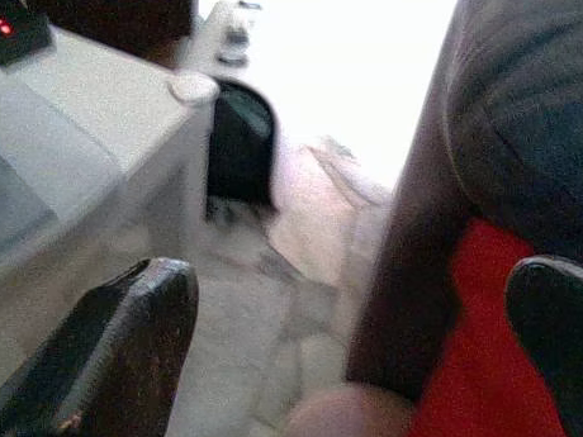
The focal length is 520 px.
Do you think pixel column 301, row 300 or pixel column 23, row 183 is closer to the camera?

Pixel column 23, row 183

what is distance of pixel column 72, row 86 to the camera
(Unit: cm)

47.8 cm

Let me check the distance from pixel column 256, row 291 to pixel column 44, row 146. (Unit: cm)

48.4 cm

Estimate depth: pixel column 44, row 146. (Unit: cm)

34.9 cm

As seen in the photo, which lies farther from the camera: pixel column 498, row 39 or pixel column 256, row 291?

Pixel column 256, row 291

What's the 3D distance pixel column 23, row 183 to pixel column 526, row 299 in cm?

30.4 cm

